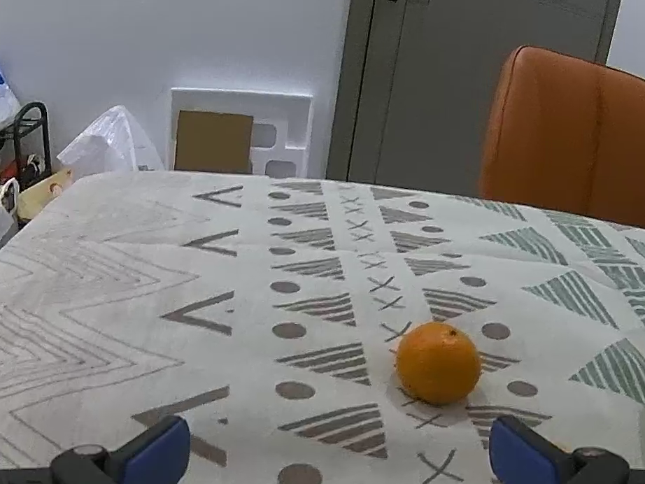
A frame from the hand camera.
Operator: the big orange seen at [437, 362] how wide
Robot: 43 millimetres.
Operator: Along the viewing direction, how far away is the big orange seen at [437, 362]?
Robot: 250 millimetres.
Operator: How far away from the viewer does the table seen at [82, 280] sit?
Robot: 303 millimetres.
